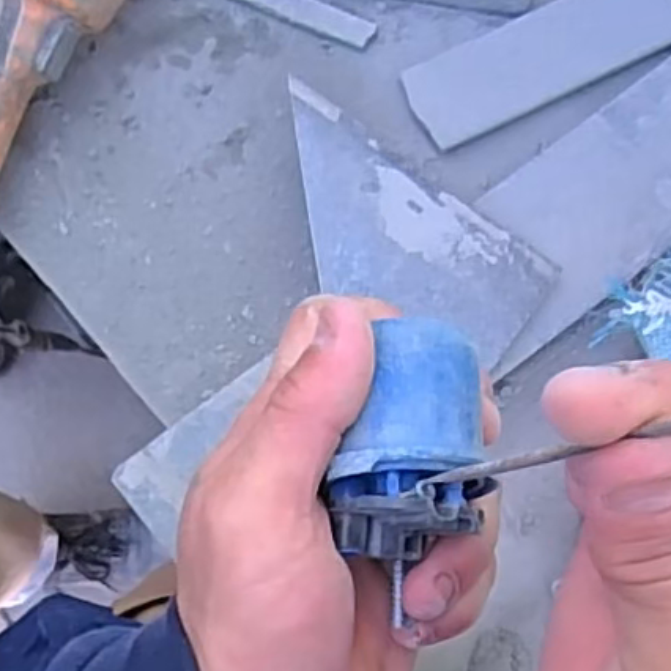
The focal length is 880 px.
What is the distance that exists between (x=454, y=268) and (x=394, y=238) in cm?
3.9

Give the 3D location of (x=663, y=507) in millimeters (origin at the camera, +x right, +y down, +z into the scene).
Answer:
(61, 32, 159)

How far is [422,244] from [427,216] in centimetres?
1.7

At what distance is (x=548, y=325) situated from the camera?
1.719 feet

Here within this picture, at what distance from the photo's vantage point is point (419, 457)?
0.695 feet

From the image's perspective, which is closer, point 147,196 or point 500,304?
point 500,304

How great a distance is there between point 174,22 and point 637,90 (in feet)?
0.948

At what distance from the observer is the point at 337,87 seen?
1.835ft

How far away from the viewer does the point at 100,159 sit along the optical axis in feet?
1.842

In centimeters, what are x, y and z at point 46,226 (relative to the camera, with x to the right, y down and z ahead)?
(-17.6, -6.6, 55.6)

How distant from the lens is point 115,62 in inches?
22.29

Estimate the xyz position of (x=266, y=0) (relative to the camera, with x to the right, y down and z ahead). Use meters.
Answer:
(-0.042, -0.207, 0.561)

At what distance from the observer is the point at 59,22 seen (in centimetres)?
51.2

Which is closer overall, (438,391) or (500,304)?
(438,391)

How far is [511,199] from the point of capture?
0.538 meters

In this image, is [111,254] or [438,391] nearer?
[438,391]

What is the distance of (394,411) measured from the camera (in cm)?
21.9

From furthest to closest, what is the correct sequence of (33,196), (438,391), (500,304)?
1. (33,196)
2. (500,304)
3. (438,391)

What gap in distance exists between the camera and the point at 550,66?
0.548m

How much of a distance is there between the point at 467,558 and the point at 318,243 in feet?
0.990

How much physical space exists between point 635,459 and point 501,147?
0.418 m

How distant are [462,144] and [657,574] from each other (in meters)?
0.416

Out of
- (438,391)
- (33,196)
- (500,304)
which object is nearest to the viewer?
(438,391)
